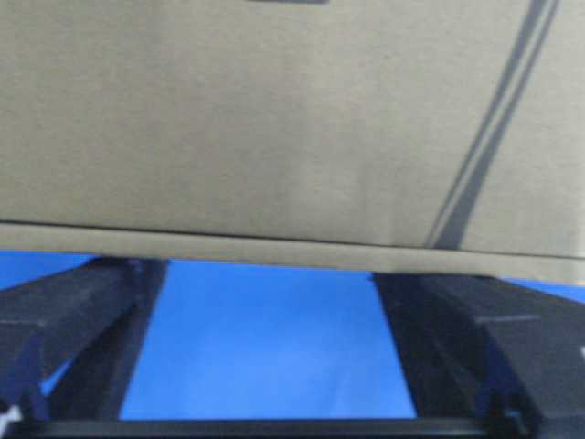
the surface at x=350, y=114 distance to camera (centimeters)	10.4
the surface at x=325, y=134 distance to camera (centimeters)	10.5
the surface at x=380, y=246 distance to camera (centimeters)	11.2
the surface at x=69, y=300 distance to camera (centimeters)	10.4
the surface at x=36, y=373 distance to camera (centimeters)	8.9
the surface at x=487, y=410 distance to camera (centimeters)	9.4
